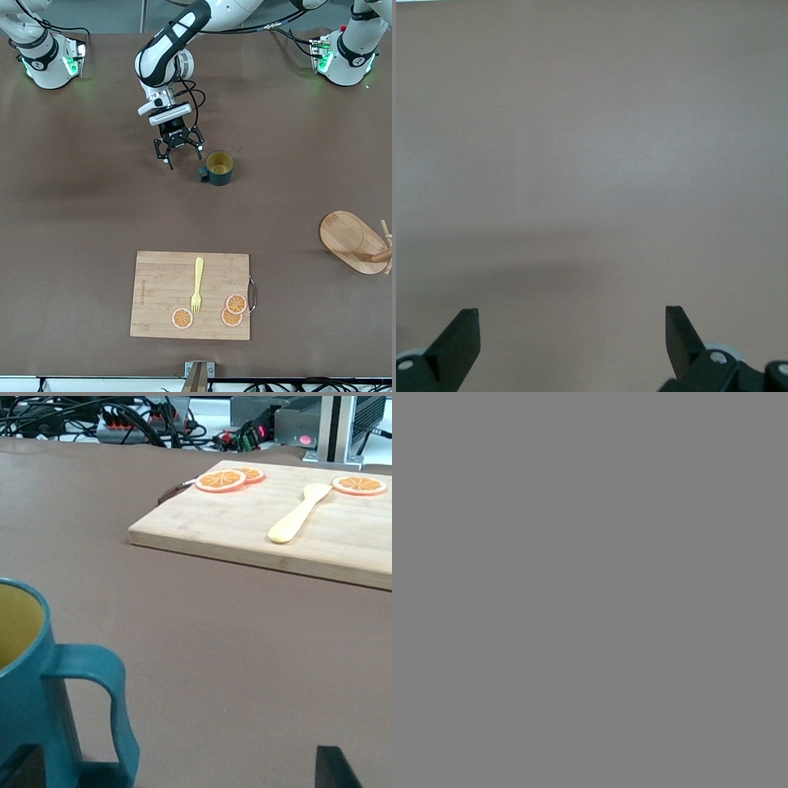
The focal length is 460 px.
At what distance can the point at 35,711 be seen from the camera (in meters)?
0.17

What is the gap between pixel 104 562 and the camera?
420 mm

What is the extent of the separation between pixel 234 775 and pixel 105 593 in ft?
0.65

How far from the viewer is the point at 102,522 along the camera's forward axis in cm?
49.8

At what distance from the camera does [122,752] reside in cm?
19.2

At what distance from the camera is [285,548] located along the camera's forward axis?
0.39 meters

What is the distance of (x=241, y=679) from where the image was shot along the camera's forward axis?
0.28 metres

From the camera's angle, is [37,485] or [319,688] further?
[37,485]

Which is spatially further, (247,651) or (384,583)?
(384,583)

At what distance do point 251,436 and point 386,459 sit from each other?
210mm

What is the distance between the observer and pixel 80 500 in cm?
56.2

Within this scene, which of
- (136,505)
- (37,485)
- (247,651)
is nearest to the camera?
(247,651)

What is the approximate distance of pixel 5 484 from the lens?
0.62 meters

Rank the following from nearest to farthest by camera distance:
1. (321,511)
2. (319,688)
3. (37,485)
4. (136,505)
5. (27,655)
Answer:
(27,655) → (319,688) → (321,511) → (136,505) → (37,485)

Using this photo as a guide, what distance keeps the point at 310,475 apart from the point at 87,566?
0.30 metres

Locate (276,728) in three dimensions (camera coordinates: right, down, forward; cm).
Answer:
(4.4, 7.4, 24.7)

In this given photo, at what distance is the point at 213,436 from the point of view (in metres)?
0.83

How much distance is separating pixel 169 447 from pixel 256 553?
0.45 metres

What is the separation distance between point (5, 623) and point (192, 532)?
0.24 metres

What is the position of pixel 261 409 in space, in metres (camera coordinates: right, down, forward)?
(0.118, -0.325, 0.820)

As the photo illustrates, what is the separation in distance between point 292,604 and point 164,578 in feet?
0.36

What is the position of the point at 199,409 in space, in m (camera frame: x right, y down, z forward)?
(0.008, -0.428, 1.085)

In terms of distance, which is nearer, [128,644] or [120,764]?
[120,764]
